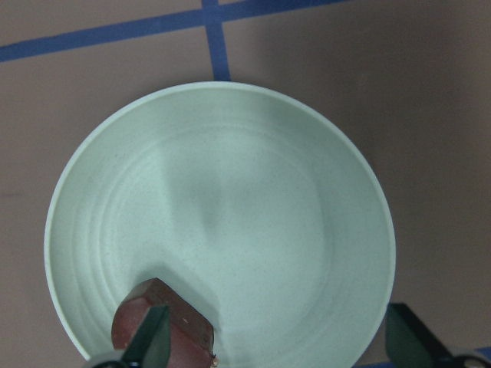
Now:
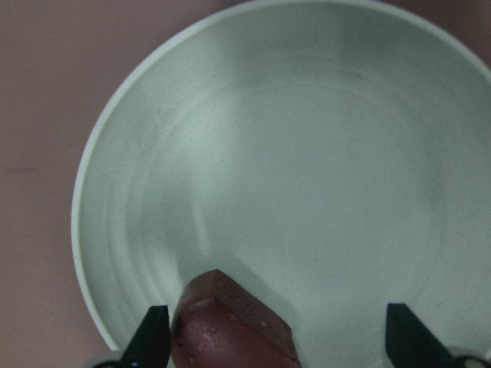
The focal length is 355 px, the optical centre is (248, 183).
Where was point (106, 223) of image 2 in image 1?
[72, 238]
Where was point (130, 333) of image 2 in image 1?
[85, 325]
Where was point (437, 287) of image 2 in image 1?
[328, 300]
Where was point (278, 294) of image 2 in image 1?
[205, 300]
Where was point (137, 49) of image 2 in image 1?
[104, 109]
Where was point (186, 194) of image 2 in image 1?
[136, 218]
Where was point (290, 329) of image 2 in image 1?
[212, 328]
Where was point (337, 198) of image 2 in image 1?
[251, 226]
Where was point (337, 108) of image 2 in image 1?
[250, 158]
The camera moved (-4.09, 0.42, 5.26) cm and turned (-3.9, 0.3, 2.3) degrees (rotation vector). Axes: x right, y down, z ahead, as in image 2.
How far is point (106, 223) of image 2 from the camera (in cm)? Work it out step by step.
In image 1: (72, 238)
Lens distortion: small
Corrected for the turn = (72, 238) rotated by (3.9, -0.3, -2.3) degrees = (73, 221)
Parallax in x = 73 − 106 = -33 px
Pixels from centre = 73 − 248 = -175 px
Depth = (focal length × move right − pixels from centre × move ahead) ÷ parallax = (355 × (-4.09) − (-175) × 5.26) ÷ (-33) = (-1451.95 − (-920.5)) ÷ (-33) = -531.45 ÷ (-33) = 16.1 cm
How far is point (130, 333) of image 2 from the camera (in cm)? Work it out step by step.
In image 1: (85, 325)
Lens distortion: small
Corrected for the turn = (85, 325) rotated by (3.9, -0.3, -2.3) degrees = (92, 304)
Parallax in x = 92 − 130 = -38 px
Pixels from centre = 92 − 248 = -156 px
Depth = (focal length × move right − pixels from centre × move ahead) ÷ parallax = (355 × (-4.09) − (-156) × 5.26) ÷ (-38) = (-1451.95 − (-820.56)) ÷ (-38) = -631.39 ÷ (-38) = 16.6 cm
